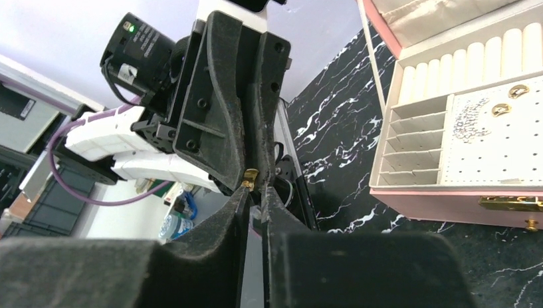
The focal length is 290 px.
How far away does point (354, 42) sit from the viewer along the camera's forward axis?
59.9 centimetres

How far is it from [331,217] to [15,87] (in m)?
0.713

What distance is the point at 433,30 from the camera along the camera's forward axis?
31.8cm

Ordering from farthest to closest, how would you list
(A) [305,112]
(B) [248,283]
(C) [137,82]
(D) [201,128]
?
(A) [305,112]
(B) [248,283]
(C) [137,82]
(D) [201,128]

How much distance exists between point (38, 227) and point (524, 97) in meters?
2.685

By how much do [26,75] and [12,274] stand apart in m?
0.804

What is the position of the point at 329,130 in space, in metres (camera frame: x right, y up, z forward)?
(0.105, 0.042, 0.527)

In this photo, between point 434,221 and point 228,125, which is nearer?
point 228,125

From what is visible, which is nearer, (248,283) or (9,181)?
(248,283)

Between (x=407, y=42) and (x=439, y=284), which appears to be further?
(x=407, y=42)

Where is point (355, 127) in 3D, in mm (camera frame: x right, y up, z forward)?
(138, 44, 478)

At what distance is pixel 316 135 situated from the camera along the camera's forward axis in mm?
553

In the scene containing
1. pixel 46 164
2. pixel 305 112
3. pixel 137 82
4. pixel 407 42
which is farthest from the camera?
pixel 46 164

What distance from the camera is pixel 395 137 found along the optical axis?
30.4 centimetres

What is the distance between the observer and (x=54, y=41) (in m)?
0.604

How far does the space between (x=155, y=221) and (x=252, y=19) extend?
2.627 m

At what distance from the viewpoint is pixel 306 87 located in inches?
26.27

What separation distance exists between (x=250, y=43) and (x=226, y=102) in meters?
0.061

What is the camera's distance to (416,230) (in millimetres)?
320

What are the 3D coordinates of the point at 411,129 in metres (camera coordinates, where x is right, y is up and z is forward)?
(0.147, 0.026, 0.303)

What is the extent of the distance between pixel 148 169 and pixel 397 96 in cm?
38.8

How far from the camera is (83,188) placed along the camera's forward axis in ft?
7.913

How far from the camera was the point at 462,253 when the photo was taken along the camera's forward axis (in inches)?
1.27
